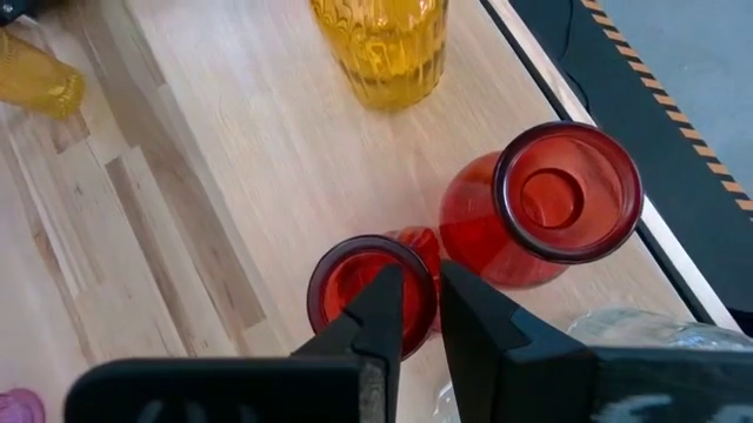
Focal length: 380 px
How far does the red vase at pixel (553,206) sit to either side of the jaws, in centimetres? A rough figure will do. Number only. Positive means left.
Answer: -4
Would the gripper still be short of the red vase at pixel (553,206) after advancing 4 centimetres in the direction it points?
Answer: no
